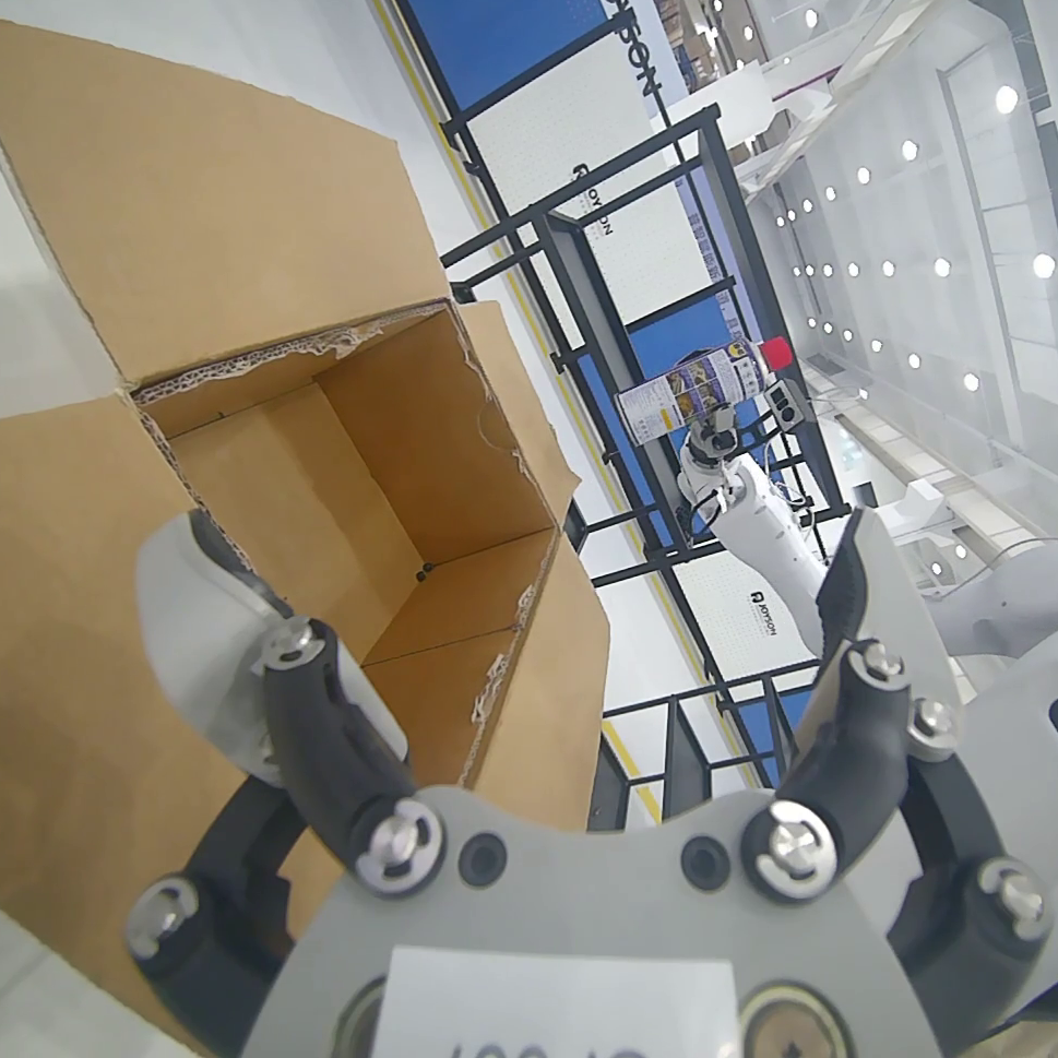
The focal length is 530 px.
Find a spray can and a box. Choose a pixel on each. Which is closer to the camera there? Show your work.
Spray can: pixel (732, 372), depth ≈ 55.9 cm
Box: pixel (241, 244), depth ≈ 21.8 cm
Comparison: 21.8 < 55.9
Closer: box
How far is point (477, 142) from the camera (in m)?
2.865
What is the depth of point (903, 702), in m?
0.075
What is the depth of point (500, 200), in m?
2.963
